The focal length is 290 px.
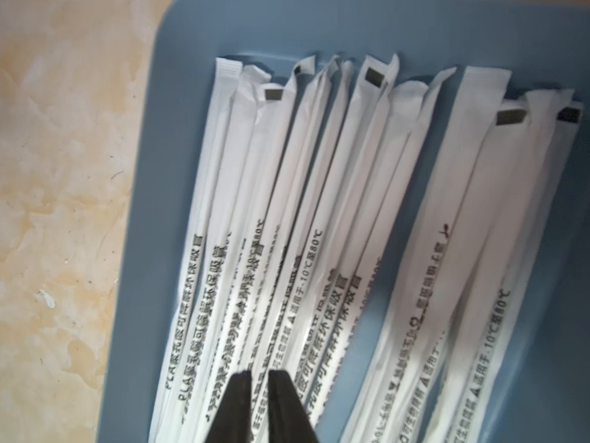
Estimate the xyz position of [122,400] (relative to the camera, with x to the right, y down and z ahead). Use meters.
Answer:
(-0.091, 0.088, 0.141)

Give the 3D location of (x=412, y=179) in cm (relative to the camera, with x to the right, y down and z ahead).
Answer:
(4.9, -1.7, 13.3)

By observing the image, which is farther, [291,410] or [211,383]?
[211,383]

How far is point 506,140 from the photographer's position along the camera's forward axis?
0.125 metres

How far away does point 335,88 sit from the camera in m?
0.136

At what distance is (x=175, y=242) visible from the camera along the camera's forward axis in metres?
0.151

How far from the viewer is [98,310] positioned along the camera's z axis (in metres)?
0.175

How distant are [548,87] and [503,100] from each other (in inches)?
0.56

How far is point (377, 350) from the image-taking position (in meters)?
0.139

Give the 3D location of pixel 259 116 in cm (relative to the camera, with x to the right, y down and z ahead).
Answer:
(-1.8, -4.7, 14.3)

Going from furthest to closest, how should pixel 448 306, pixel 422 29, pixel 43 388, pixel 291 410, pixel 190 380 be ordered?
pixel 43 388
pixel 190 380
pixel 448 306
pixel 422 29
pixel 291 410

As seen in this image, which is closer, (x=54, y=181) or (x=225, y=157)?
(x=225, y=157)

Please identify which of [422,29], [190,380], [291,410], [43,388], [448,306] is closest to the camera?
[291,410]

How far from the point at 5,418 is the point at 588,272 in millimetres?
366

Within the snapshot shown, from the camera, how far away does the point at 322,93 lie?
0.135 meters

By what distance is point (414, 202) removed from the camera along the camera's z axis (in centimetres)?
13.4

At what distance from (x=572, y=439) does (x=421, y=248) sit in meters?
0.076

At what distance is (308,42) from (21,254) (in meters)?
0.227

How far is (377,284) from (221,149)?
0.322ft

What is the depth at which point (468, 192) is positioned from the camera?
0.128 m

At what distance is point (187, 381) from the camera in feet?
0.517

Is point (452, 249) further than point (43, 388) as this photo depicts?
No

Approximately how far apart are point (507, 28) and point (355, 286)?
10.0cm
